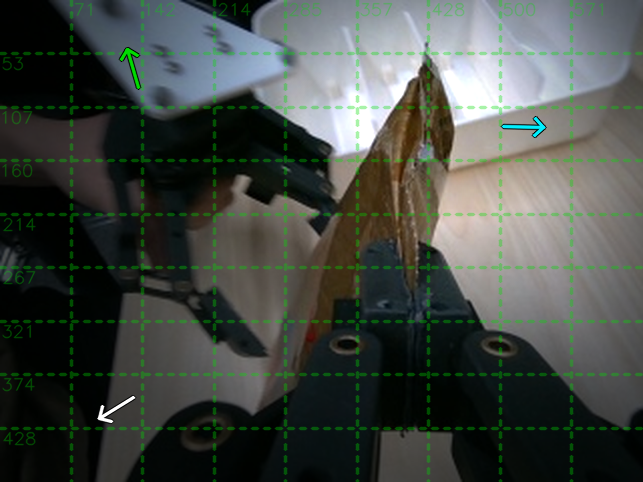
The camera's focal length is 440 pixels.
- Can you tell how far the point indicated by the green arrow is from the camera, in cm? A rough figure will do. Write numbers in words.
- sixteen centimetres
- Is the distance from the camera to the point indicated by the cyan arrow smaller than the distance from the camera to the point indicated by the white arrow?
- yes
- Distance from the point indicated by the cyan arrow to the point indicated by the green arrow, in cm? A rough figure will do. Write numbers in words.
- twenty-five centimetres
